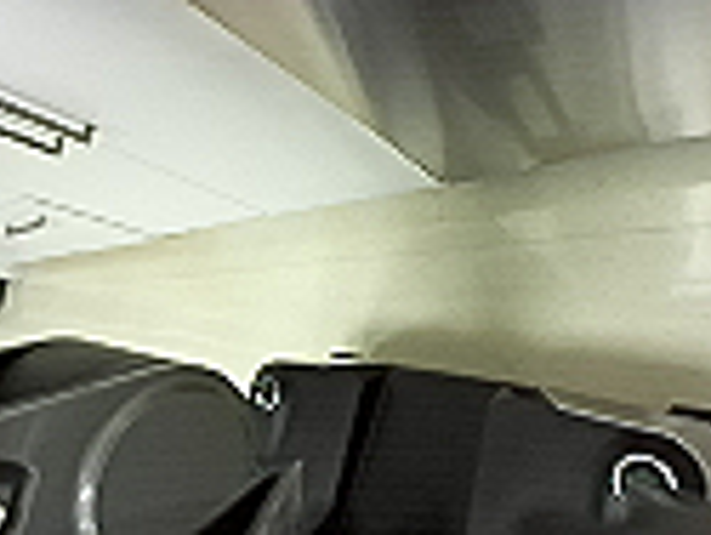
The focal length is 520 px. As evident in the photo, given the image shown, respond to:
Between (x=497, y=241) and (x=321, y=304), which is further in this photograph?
(x=321, y=304)

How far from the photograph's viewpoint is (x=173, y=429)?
26.9cm

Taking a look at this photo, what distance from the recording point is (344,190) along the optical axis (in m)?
1.002

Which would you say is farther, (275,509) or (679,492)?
(679,492)

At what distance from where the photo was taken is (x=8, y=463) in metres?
0.249

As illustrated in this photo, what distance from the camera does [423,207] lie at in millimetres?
1062

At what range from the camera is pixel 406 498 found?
65.3 centimetres

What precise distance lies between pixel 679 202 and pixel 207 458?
782 millimetres

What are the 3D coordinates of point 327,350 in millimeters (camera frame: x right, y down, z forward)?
(-61, 182, 1140)

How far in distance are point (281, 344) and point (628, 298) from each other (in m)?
0.771

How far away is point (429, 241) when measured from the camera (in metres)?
1.031

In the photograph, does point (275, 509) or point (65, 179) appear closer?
point (275, 509)

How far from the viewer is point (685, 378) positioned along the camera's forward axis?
27.74 inches

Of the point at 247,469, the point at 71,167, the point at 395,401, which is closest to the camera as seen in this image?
the point at 247,469

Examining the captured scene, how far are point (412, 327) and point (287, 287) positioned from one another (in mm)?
392

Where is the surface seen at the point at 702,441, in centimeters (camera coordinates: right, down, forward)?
(34.0, 17.1, 48.0)

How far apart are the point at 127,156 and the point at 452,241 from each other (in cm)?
62.6

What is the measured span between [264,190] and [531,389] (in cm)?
67.0

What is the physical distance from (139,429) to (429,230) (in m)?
0.833

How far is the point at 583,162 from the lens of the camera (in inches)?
34.15

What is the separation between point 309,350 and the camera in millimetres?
1173

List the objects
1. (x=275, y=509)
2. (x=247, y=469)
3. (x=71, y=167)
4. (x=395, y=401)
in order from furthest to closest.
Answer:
1. (x=71, y=167)
2. (x=395, y=401)
3. (x=247, y=469)
4. (x=275, y=509)

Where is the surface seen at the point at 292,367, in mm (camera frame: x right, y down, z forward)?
(-97, 157, 819)
